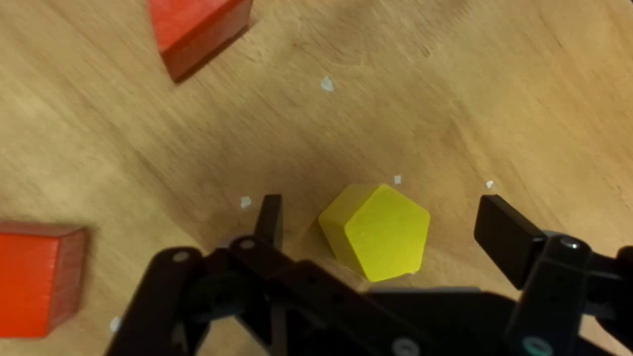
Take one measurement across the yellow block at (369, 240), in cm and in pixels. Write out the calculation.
True size ≈ 4.3 cm
Edges: (350, 268), (402, 195)
Size in pixels = sqrt((402 - 350)^2 + (268 - 195)^2) = 90 px
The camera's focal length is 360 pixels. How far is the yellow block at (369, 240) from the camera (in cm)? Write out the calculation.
Depth = focal length * true size / size in pixels = 360 * 4.3 / 90 = 17.2 cm
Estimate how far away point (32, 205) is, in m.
0.17
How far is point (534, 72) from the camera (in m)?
0.23
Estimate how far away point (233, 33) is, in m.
0.18
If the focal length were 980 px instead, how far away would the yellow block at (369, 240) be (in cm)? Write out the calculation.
Depth = focal length * true size / size in pixels = 980 * 4.3 / 90 = 46.8 cm
